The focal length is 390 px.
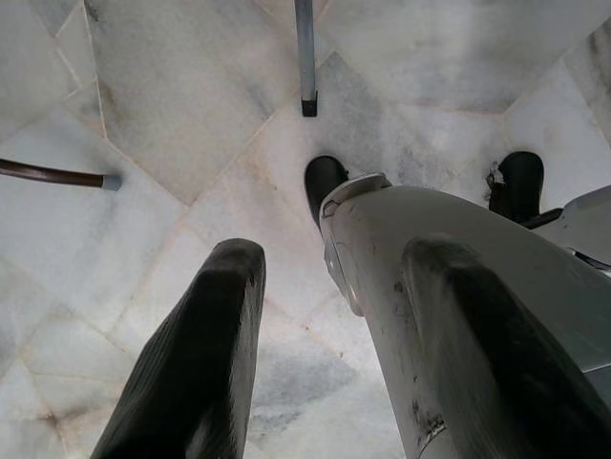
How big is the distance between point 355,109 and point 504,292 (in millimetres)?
559

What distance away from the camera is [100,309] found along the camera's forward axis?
0.68m

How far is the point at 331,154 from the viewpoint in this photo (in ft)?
1.99

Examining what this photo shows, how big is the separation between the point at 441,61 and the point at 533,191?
0.800 feet

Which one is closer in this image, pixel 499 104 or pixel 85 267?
pixel 499 104

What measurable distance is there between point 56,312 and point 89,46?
45.2 cm

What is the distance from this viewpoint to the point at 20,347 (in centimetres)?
70.3

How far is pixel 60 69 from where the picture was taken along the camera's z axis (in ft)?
1.97

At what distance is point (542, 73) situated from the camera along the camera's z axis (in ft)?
1.90

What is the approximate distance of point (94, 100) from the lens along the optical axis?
23.93 inches

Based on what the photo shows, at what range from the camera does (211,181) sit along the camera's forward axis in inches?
24.53

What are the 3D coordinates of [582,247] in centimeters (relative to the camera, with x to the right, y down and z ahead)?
(30.0, 2.0, 42.2)

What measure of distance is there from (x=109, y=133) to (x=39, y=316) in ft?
1.17

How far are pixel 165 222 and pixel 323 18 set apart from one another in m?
0.40

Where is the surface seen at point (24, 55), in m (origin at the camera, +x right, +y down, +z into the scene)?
(-0.443, -0.269, 0.598)

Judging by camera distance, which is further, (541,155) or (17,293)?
(17,293)

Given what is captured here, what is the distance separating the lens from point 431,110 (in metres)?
0.59

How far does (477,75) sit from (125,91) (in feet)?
1.78

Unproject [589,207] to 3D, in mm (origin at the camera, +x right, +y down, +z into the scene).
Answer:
(306, -24, 420)

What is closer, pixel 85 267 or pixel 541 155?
pixel 541 155

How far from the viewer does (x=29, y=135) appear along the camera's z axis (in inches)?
24.58
